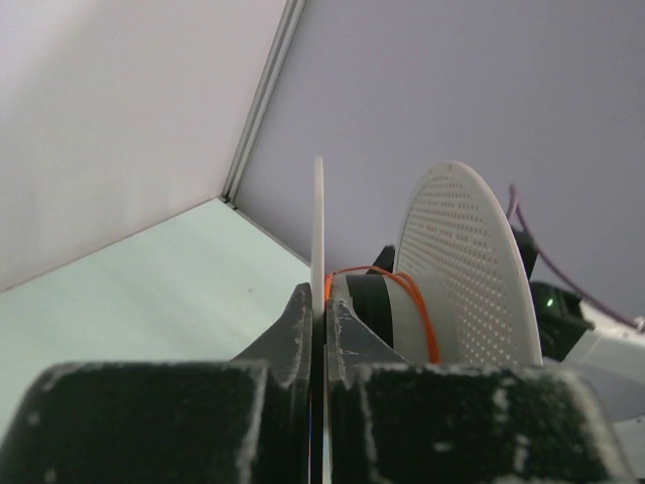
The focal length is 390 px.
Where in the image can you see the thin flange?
(318, 232)

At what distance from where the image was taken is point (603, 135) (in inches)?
25.19

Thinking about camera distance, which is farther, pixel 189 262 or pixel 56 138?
pixel 189 262

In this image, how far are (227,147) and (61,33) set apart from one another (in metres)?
0.463

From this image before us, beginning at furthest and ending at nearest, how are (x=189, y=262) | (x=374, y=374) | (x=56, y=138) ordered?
(x=189, y=262), (x=56, y=138), (x=374, y=374)

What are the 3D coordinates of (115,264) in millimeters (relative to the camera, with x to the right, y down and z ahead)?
(-378, 35, 701)

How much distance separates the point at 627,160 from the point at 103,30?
798 mm

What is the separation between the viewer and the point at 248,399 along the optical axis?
34 millimetres

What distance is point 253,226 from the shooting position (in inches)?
37.51

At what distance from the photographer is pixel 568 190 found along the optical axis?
27.31 inches

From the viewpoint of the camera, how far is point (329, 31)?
2.533ft

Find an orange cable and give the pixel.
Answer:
(428, 328)

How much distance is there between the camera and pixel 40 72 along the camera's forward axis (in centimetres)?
45.2

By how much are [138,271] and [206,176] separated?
0.285m

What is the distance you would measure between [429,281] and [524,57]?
2.049 ft

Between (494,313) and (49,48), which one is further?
(49,48)

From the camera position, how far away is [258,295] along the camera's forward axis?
2.595 ft

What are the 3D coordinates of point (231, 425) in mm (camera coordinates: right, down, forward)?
(-8, 14, 32)

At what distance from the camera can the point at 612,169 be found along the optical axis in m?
0.653
